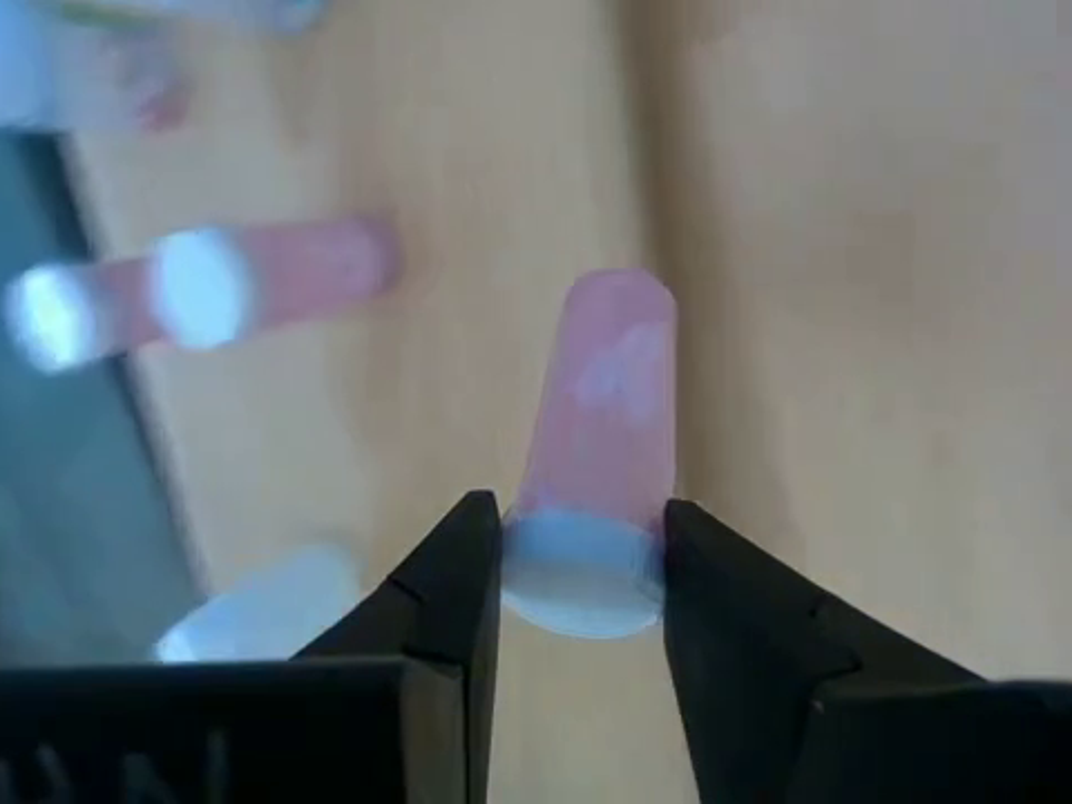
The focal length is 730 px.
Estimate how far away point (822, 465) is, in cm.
22.0
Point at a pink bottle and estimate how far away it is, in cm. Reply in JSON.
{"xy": [581, 572], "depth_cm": 9.5}
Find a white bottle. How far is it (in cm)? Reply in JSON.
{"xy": [41, 65], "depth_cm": 18.6}
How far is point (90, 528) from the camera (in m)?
1.917
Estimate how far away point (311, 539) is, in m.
0.256
